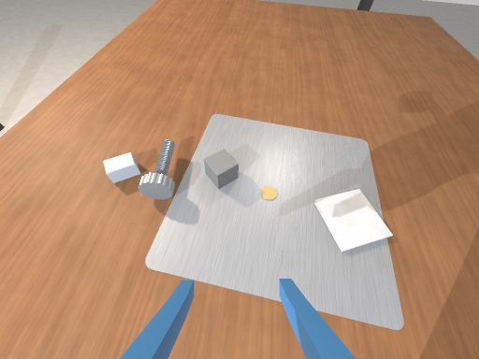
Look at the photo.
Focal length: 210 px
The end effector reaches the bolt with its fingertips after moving 11 cm left, 8 cm up and 12 cm forward.
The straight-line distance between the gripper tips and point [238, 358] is 12 cm.
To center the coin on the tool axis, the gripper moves 5 cm right and 7 cm up.
